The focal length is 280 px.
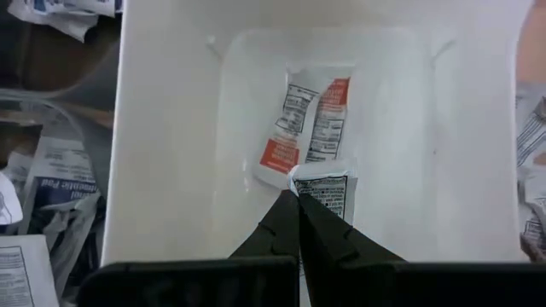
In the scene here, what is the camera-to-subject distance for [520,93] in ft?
0.474

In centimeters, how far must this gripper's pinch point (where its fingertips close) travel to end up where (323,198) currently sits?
1.0

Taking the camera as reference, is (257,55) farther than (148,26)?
Yes

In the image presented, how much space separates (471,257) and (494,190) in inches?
1.30

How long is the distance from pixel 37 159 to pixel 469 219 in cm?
21.8

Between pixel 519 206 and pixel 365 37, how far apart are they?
0.120 metres

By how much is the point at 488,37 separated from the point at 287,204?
104 mm

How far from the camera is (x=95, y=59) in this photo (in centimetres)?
17.7

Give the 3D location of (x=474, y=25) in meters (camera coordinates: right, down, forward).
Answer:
(0.085, -0.056, 0.117)

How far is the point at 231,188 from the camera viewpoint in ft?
0.514

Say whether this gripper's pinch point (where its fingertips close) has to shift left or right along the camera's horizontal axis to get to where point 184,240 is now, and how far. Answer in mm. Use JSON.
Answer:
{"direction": "left", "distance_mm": 52}

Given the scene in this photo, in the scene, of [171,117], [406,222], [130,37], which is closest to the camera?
[130,37]

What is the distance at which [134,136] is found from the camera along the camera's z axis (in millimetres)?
92

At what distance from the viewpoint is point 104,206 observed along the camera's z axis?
15.1cm

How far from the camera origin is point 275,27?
15.9 cm

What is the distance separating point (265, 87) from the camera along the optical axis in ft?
0.528

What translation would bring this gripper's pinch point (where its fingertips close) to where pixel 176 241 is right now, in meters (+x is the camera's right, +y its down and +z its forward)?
(-0.053, 0.018, 0.010)

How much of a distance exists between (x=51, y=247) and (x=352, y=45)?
185mm

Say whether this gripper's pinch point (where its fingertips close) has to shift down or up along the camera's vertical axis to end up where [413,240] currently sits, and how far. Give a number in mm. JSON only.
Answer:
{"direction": "down", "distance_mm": 25}

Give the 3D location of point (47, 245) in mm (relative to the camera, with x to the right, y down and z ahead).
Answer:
(-97, 38, 117)

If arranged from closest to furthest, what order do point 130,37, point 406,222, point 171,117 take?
point 130,37, point 171,117, point 406,222

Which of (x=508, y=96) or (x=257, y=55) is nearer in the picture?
(x=508, y=96)

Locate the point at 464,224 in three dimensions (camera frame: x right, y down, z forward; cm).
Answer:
(8.4, 3.0, 12.1)

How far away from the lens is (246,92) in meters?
0.162

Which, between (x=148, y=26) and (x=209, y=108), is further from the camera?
(x=209, y=108)

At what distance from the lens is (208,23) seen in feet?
0.454

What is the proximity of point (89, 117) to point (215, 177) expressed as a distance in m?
0.077
